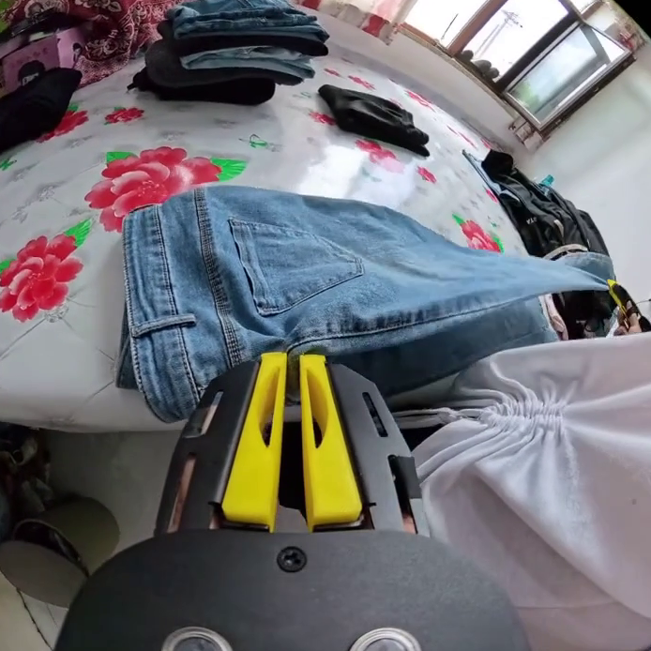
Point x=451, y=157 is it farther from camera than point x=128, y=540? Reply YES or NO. YES
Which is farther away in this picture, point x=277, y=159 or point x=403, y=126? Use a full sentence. In this photo, of point x=277, y=159 and point x=403, y=126, the more distant one is point x=403, y=126.
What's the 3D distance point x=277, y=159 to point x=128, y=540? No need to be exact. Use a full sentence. Point x=277, y=159 and point x=128, y=540 sit about 1399mm from each other.
